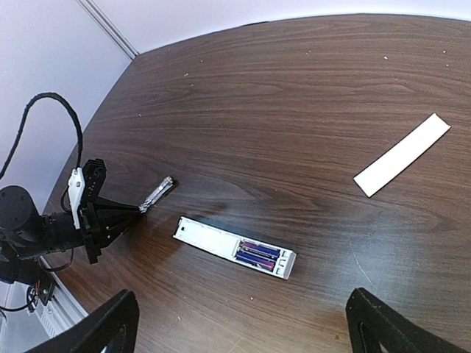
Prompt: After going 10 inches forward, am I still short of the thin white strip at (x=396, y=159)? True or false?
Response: False

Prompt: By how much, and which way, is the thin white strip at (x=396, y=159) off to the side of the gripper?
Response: Right: 180 millimetres

